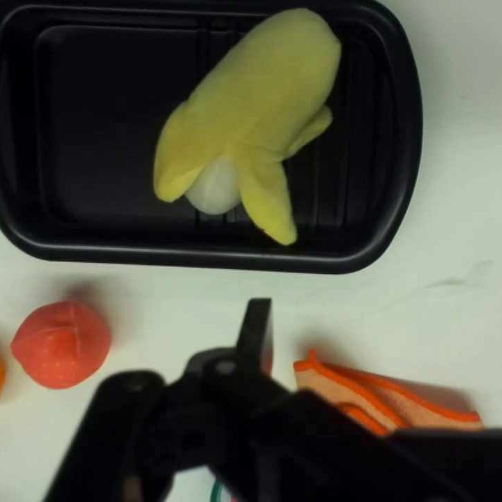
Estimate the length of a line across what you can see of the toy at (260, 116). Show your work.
Real span ≈ 7.6 cm
Edge pixels: (190, 96), (321, 134)
Span in pixels = sqrt((321 - 190)^2 + (134 - 96)^2) = 136 px
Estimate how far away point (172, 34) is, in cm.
30.1
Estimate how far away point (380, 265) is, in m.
0.328
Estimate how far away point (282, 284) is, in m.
0.334
